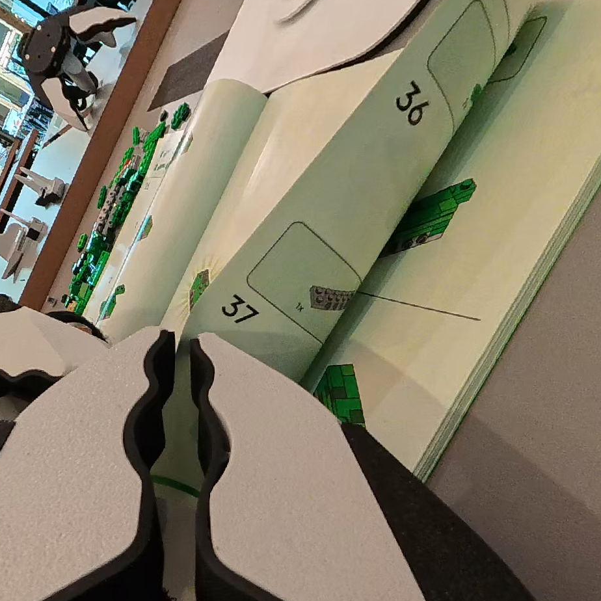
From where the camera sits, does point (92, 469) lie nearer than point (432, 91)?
yes
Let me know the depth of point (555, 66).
Close to 160 millimetres.
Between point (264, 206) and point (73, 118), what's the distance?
I get 551 millimetres.
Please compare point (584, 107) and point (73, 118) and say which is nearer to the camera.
Point (584, 107) is nearer the lens.
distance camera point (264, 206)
That's 250 millimetres.
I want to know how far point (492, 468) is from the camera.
120 millimetres from the camera.
